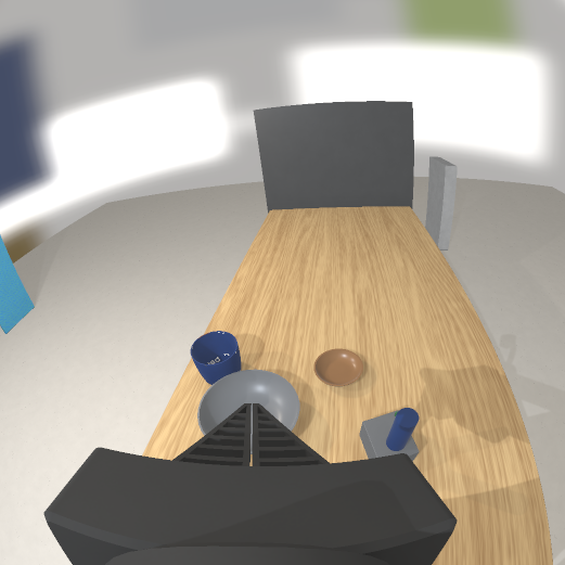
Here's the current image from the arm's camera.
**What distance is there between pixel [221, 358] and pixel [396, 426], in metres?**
0.367

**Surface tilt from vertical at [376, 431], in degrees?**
90

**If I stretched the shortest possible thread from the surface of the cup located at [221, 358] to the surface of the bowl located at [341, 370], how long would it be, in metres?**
0.134

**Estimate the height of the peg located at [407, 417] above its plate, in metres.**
0.068

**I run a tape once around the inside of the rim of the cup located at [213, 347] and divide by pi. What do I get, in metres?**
0.084

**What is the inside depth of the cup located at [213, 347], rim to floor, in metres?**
0.062

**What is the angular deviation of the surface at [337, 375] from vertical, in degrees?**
90

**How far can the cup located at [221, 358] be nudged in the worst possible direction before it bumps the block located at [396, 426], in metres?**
0.239

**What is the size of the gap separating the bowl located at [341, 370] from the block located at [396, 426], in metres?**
0.088

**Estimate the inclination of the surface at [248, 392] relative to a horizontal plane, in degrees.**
33

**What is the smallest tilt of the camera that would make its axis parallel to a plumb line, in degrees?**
57

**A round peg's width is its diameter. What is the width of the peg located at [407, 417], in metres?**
0.029

